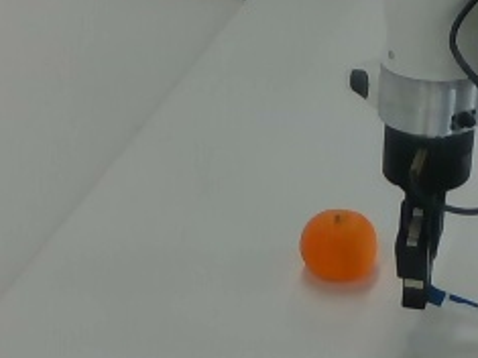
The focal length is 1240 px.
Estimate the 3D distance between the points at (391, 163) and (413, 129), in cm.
4.7
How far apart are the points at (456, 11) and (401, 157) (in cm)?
13.4
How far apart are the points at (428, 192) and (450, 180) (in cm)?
2.1
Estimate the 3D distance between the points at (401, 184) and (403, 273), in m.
0.082
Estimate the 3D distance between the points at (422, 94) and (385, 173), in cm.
9.2
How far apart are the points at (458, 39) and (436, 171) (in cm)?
11.4
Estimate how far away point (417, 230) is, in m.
1.023
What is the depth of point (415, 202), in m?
1.024
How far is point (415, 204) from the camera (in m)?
1.025
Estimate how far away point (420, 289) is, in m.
1.084
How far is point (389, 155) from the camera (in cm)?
102.5
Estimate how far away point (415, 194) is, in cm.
102.0
